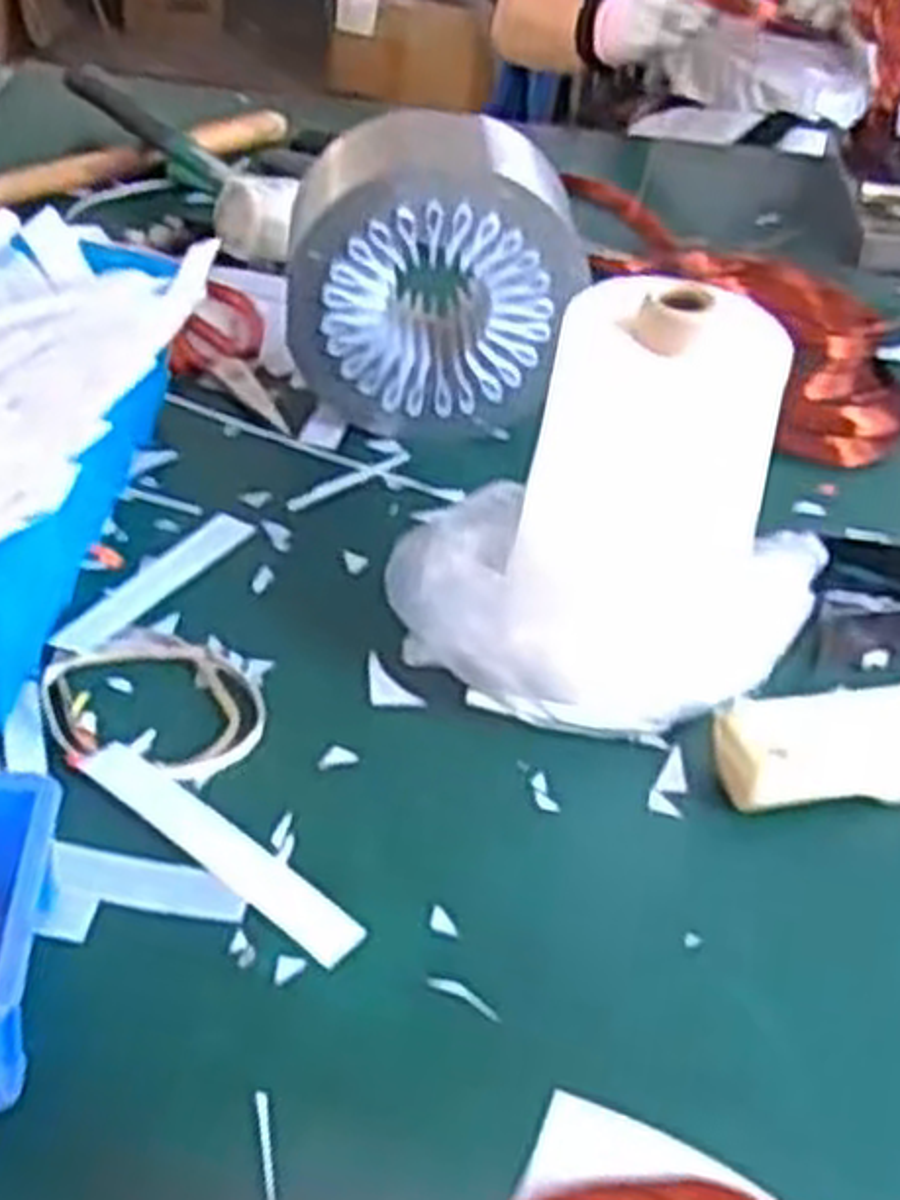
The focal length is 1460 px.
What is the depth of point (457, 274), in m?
0.707
